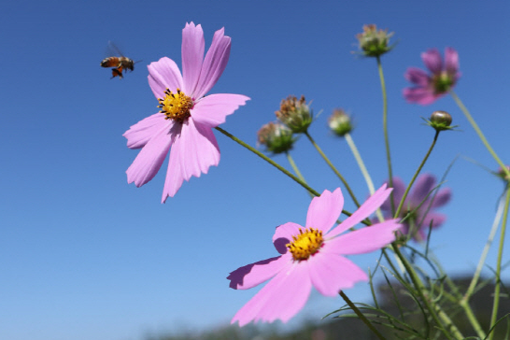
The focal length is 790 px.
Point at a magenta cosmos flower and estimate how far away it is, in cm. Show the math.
Location: (184, 114)
Endpoints: (162, 202), (218, 30)
Size in pixels = sqrt((218 - 162)**2 + (202 - 30)**2) = 181 px
True size ~ 7.1 cm
Distance = focal length * true size / size in pixels = 790 * 7.1 / 181 = 31.0 cm
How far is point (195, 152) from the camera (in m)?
0.293
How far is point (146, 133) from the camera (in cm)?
32.6
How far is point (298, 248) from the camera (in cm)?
27.1
